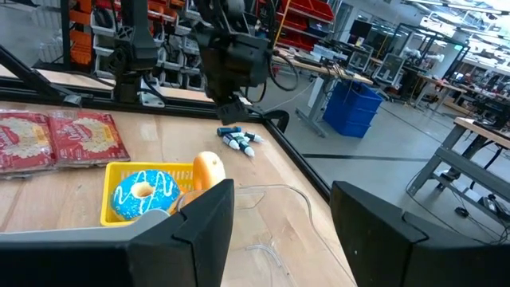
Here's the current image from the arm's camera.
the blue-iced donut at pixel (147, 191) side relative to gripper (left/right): left
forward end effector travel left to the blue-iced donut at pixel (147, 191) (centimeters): 19.2
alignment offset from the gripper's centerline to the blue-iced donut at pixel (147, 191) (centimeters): 15.1 left, 11.7 down
